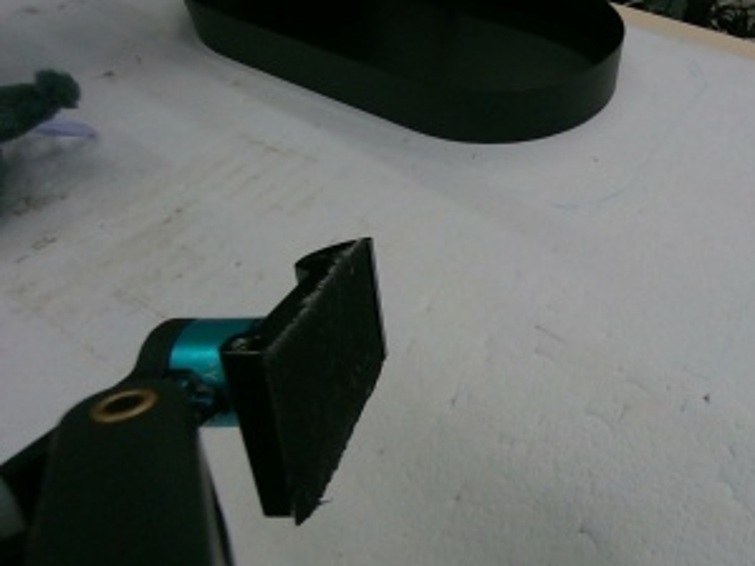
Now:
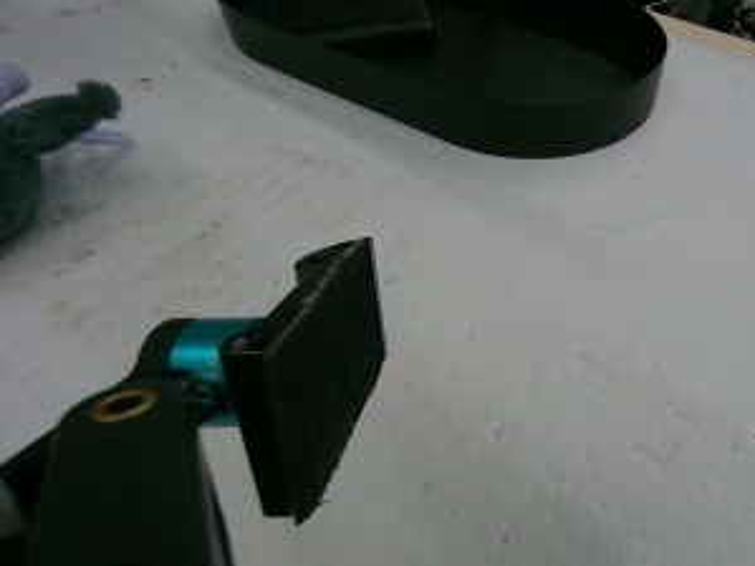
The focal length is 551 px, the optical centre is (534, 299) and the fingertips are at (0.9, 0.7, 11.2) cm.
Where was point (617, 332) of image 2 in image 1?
[571, 304]
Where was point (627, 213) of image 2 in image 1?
[584, 193]
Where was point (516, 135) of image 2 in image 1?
[477, 121]
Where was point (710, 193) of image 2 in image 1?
[666, 173]
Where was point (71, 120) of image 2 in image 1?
[30, 108]
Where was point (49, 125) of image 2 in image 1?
[7, 113]
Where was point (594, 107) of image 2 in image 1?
[553, 92]
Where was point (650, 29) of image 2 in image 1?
[608, 16]
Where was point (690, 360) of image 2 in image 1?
[642, 328]
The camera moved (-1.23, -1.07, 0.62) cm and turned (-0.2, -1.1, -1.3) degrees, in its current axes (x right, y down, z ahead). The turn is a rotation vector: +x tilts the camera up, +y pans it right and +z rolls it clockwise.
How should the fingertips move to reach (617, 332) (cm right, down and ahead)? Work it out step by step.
In image 1: (571, 304)
Lens distortion: small
Corrected for the turn = (571, 304) rotated by (0.2, 1.1, 1.3) degrees = (582, 303)
Shift in x = 582 - 617 = -35 px
Pixels from centre = 582 - 534 = 48 px
Depth = (focal length * move right - pixels from centre * move ahead) / shift = (551 * (-1.23) - 48 * 0.62) / (-35) = (-677.73 - 29.76) / (-35) = -707.49 / (-35) = 20.2 cm
Right of the camera = (x - centre x) * depth / focal length = (617 - 534) * 20.2 / 551 = 3.0 cm
Down from the camera = (y - centre y) * depth / focal length = (332 - 299) * 20.2 / 551 = 1.2 cm
Offset = (right, down, depth) - fingertips = (3.0, 1.2, 20.2) - (0.9, 0.7, 11.2) = (2.1, 0.5, 9.0) cm
Between the fingers? no
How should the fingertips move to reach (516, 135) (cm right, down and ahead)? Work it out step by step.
In image 1: (477, 121)
Lens distortion: small
Corrected for the turn = (477, 121) rotated by (0.2, 1.1, 1.3) degrees = (492, 118)
Shift in x = 492 - 516 = -24 px
Pixels from centre = 492 - 534 = -42 px
Depth = (focal length * move right - pixels from centre * move ahead) / shift = (551 * (-1.23) - (-42) * 0.62) / (-24) = (-677.73 - (-26.04)) / (-24) = -651.69 / (-24) = 27.2 cm
Right of the camera = (x - centre x) * depth / focal length = (516 - 534) * 27.2 / 551 = -0.9 cm
Down from the camera = (y - centre y) * depth / focal length = (135 - 299) * 27.2 / 551 = -8.1 cm
Offset = (right, down, depth) - fingertips = (-0.9, -8.1, 27.2) - (0.9, 0.7, 11.2) = (-1.8, -8.8, 16.0) cm
Between the fingers? no
